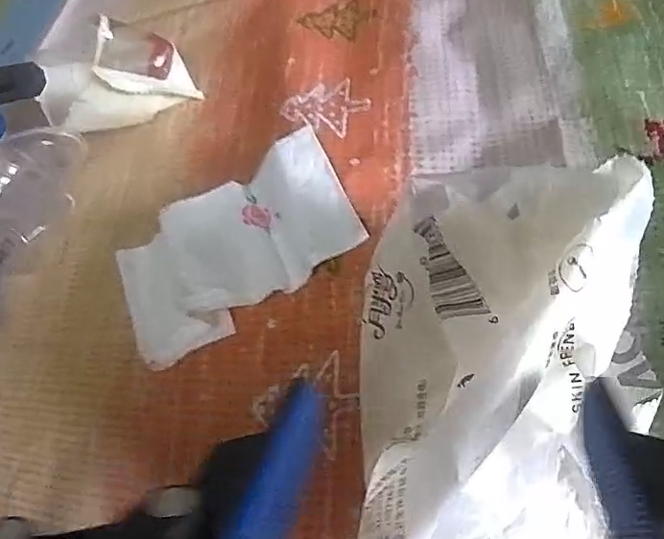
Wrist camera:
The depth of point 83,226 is 28.4 centimeters.
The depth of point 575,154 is 21.4 centimeters.
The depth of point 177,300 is 23.1 centimeters.
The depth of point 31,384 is 24.5 centimeters.
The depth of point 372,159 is 24.5 centimeters.
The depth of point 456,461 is 11.9 centimeters.
